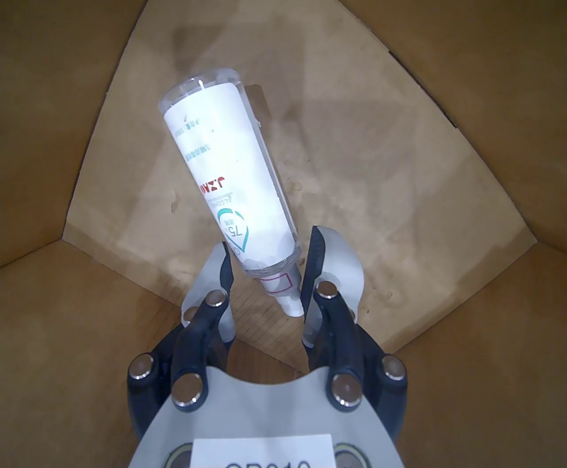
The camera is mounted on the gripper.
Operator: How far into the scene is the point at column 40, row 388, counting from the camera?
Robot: Approximately 10.3 cm.
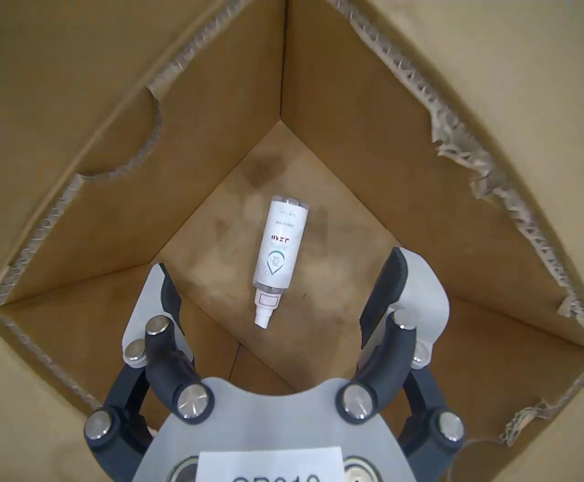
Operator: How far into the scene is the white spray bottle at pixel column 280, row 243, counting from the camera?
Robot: Approximately 21.8 cm.
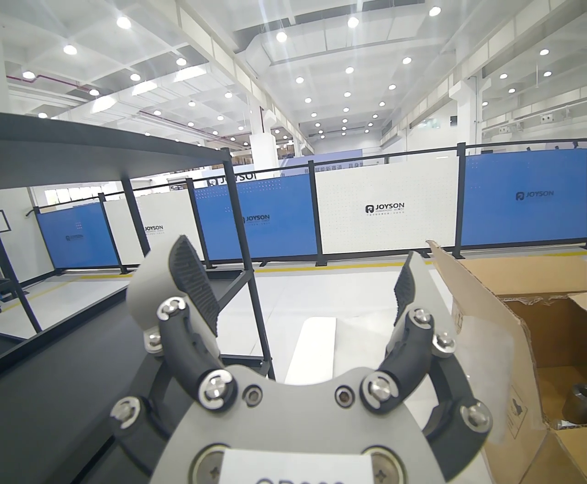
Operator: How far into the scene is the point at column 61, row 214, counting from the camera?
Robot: Approximately 276.5 cm.
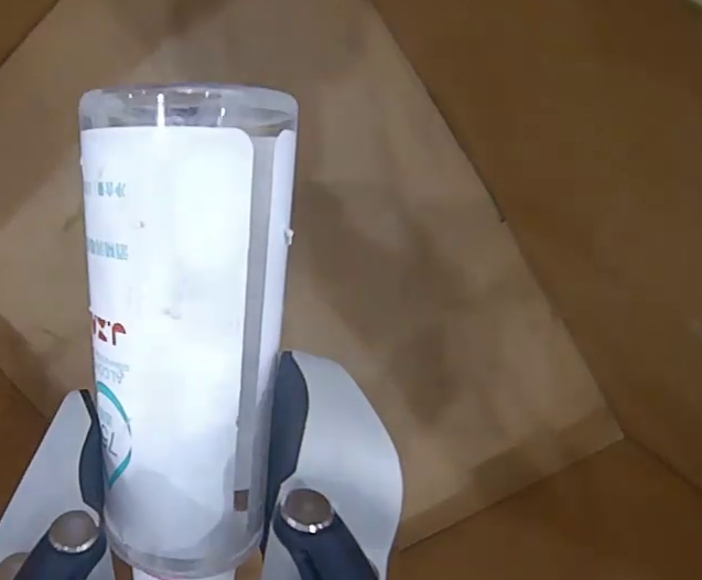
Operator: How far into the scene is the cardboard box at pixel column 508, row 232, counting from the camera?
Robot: Approximately 25.0 cm.
